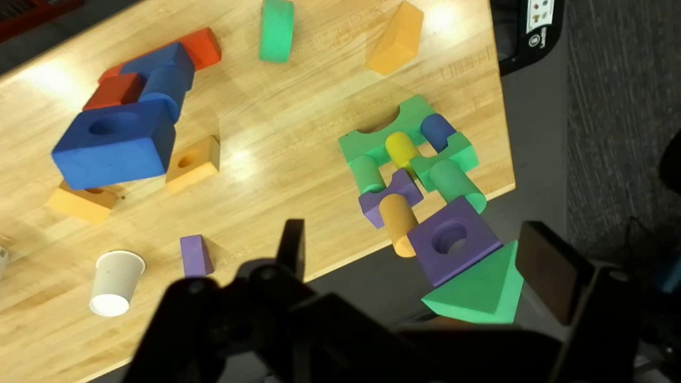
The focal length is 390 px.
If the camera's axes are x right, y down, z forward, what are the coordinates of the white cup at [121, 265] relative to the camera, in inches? [-14.9, 5.0, 26.5]
